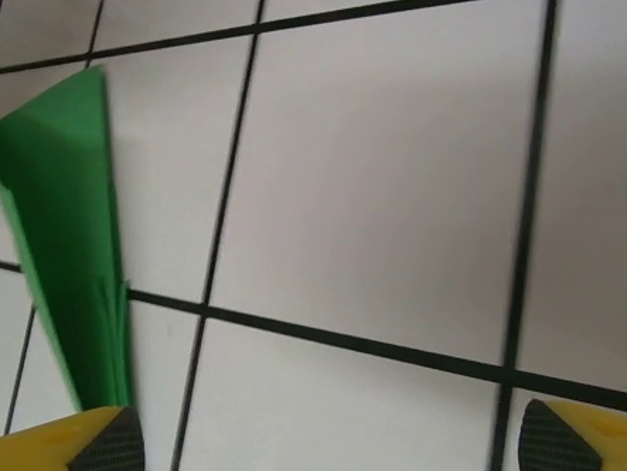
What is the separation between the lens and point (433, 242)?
14.7 cm

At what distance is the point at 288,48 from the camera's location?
187 mm

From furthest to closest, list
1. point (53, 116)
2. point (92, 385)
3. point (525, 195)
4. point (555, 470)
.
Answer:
point (53, 116) → point (92, 385) → point (525, 195) → point (555, 470)

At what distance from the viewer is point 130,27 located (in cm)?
23.9

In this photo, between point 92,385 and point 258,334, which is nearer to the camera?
point 258,334

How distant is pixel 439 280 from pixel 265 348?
0.06 metres

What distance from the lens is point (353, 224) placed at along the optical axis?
161mm

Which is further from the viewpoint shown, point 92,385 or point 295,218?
point 92,385

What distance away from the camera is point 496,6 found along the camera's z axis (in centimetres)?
14.9

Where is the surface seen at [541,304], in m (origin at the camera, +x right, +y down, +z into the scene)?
(0.053, 0.016, 0.130)

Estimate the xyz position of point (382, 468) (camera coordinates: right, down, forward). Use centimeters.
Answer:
(1.8, 6.0, 14.4)

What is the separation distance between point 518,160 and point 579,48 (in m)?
0.03

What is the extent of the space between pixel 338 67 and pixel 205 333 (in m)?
0.10

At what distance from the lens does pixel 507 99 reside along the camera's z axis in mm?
142

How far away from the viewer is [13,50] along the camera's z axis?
0.965ft

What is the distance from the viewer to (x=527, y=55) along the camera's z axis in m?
0.14

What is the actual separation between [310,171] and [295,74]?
0.04 metres

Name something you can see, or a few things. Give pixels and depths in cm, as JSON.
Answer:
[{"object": "paper plane", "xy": [64, 236], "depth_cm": 23.3}]
